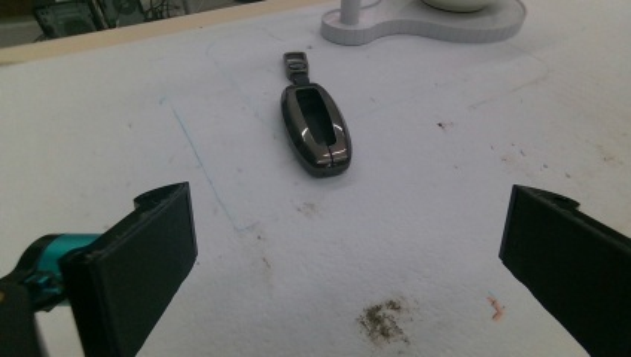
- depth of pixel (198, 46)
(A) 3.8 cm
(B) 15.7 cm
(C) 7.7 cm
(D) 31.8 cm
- D
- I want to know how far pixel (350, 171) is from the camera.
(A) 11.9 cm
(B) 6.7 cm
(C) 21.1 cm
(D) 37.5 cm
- C
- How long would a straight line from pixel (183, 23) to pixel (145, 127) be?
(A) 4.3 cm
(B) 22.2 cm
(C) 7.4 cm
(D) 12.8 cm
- B
